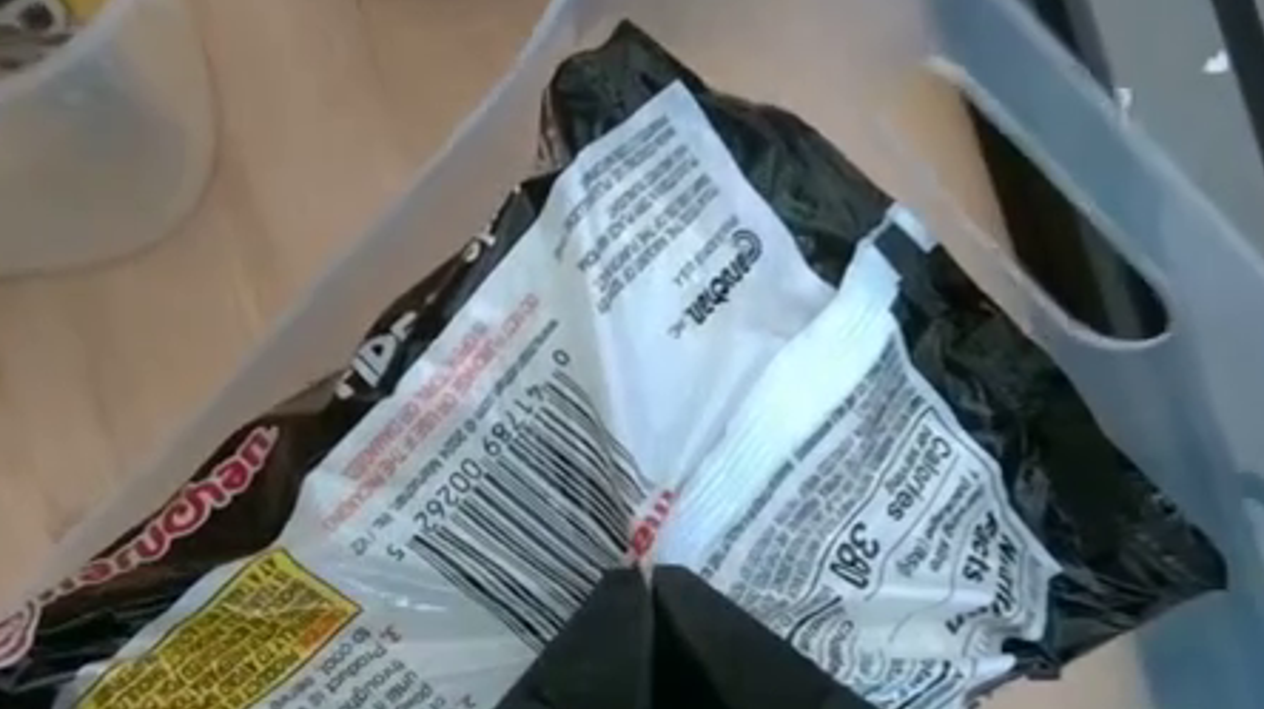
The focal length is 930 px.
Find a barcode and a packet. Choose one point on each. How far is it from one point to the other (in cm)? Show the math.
Barcode: pixel (528, 539), depth: about 11.4 cm
Packet: pixel (698, 380), depth: about 12.2 cm
Difference across the image: about 3.0 cm
Depth difference = 12.2 - 11.4 = 0.8 cm
Distance = sqrt(difference across the image^2 + depth difference^2) = sqrt(3.0^2 + 0.8^2) = 3.1 cm
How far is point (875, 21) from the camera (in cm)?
19.9
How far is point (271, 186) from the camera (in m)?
0.171
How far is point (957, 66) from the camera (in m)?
0.200
